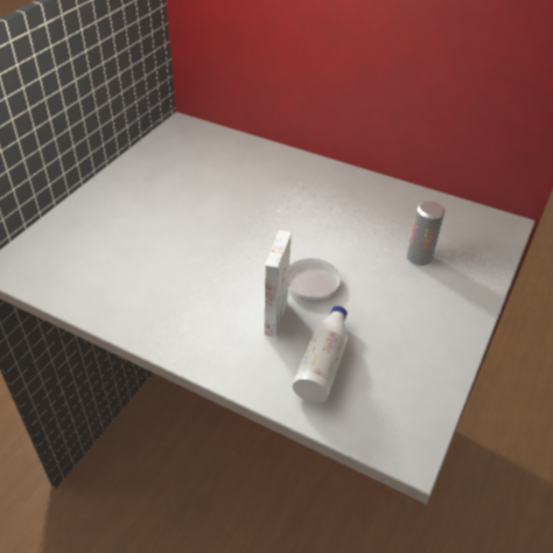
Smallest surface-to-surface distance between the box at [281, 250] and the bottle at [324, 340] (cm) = 6.8
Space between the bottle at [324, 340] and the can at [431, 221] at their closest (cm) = 22.5
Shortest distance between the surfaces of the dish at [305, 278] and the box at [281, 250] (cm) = 1.6
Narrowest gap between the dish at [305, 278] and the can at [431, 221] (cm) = 15.9
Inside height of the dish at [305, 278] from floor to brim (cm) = 1.5
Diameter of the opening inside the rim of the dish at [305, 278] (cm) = 10.8
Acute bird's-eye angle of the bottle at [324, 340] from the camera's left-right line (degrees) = 71
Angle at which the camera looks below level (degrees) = 44
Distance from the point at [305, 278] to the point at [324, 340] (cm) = 21.7
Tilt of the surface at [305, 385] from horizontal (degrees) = 89
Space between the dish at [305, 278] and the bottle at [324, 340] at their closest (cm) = 4.8
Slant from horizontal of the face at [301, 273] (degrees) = 1
